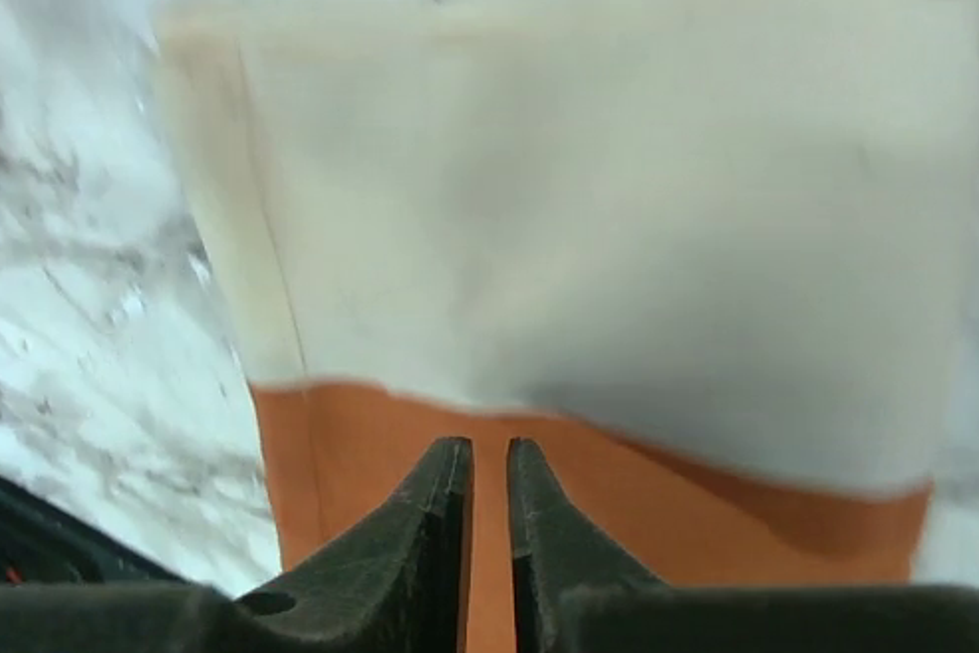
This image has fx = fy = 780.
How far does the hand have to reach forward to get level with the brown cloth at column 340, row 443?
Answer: Around 0.034 m.
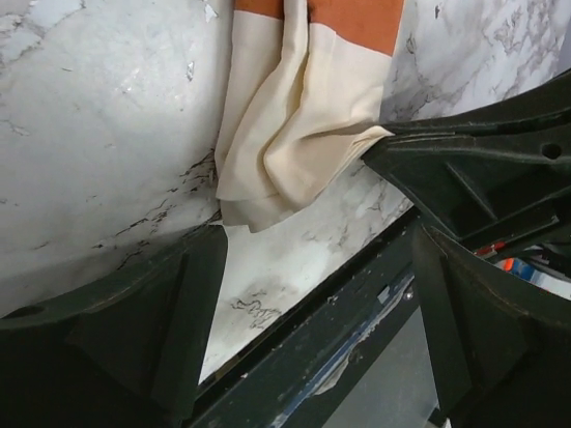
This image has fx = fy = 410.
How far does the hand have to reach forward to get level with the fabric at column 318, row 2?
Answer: Around 0.049 m.
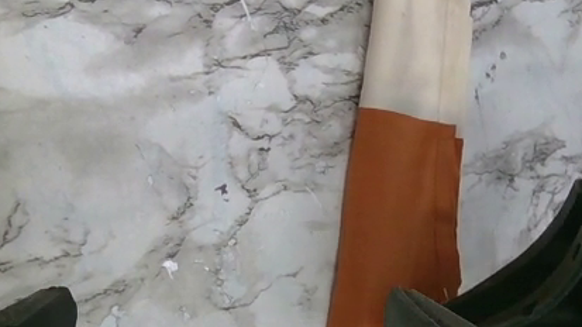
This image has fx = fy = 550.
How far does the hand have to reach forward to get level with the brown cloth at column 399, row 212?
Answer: Around 0.136 m.
